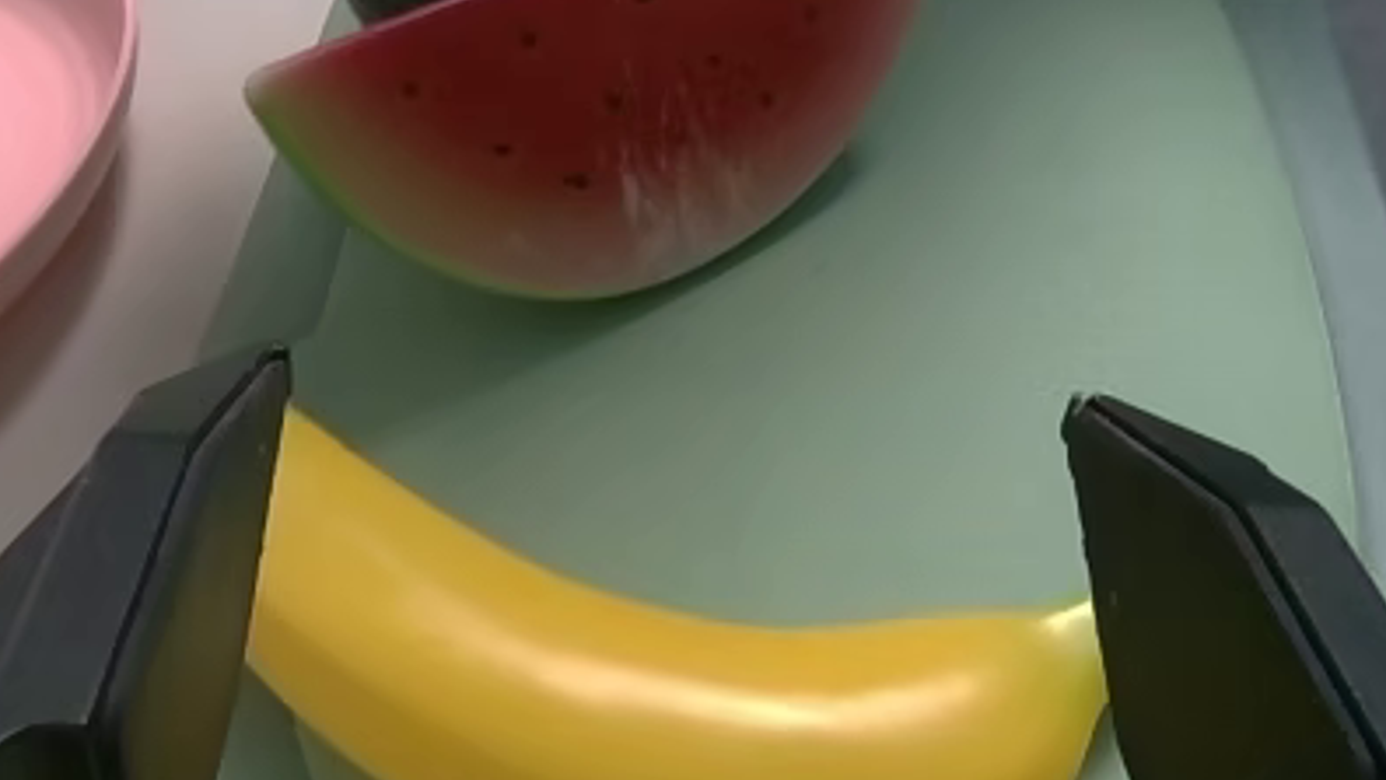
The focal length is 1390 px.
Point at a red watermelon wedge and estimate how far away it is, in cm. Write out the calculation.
Position in the image: (582, 127)
Endpoints: (353, 216), (915, 0)
Apparent size = √((915 - 353)² + (216 - 0)²) = 602 px
Actual size ≈ 10.4 cm
Distance = focal length · actual size / apparent size = 1390 · 10.4 / 602 = 24.0 cm
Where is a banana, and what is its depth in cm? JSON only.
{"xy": [645, 750], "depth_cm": 16.8}
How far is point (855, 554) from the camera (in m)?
0.222
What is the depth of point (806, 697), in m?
0.171
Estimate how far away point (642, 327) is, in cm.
25.9
